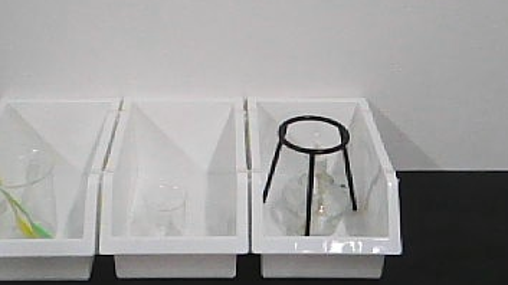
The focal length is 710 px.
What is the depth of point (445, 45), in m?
0.887
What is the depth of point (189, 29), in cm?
87.7
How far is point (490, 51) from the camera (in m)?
0.897
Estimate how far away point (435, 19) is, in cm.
87.3
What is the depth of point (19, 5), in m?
0.860
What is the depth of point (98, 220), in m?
0.737
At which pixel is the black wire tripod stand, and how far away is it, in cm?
(310, 151), 92.3 cm
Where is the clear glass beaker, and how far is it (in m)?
(26, 172), 0.922 m
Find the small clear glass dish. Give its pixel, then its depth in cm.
(170, 189), 92.2 cm
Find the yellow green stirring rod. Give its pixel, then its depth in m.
(29, 228), 0.832 m
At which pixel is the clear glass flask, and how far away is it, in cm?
(330, 187), 82.6 cm
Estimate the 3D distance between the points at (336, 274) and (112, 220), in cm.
24.6
